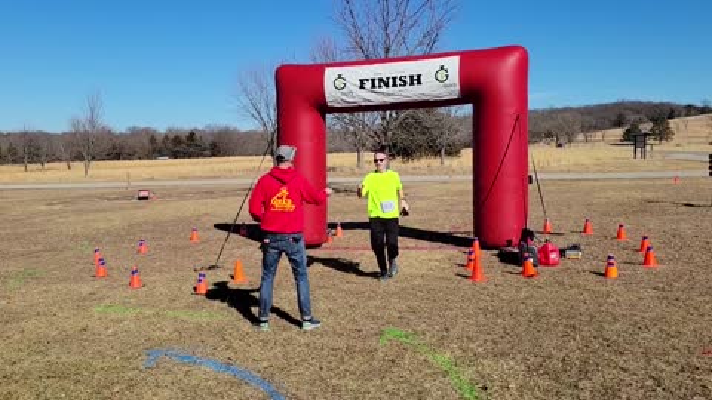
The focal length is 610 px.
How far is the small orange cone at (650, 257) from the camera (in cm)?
926.6
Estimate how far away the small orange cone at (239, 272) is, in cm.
907.8
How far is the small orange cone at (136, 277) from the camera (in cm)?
888.3
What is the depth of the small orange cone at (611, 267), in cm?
865.6
